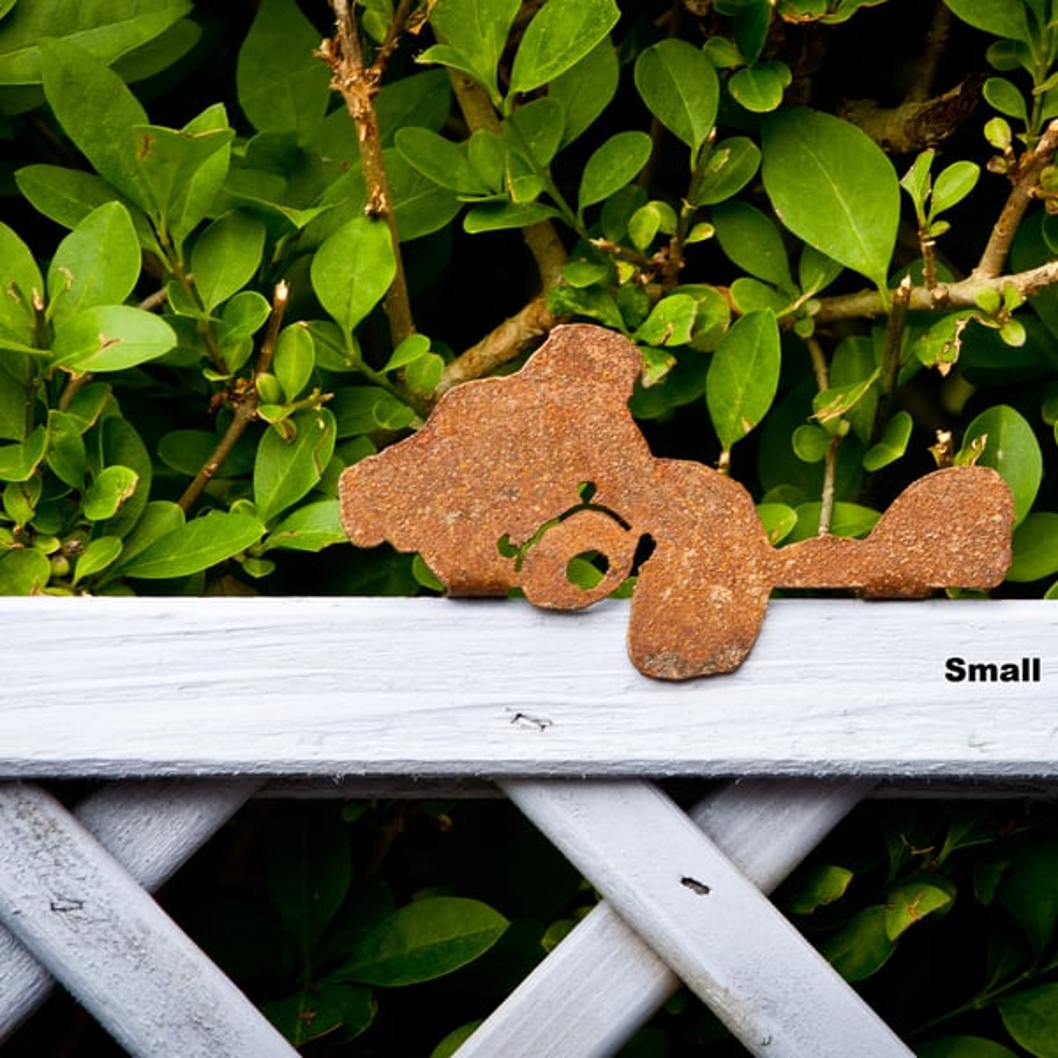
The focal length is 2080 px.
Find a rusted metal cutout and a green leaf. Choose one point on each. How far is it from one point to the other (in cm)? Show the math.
Rusted metal cutout: pixel (637, 505), depth ≈ 56.1 cm
Green leaf: pixel (833, 189), depth ≈ 60.1 cm
Offset in the image plane ≈ 10.9 cm
Depth offset = 60.1 - 56.1 = 4.0 cm
Distance = √(offset in the image plane² + depth offset²) = √(10.9² + 4.0²) = 11.6 cm
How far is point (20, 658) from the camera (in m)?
0.561
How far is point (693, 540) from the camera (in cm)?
56.0
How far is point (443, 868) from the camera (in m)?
0.710
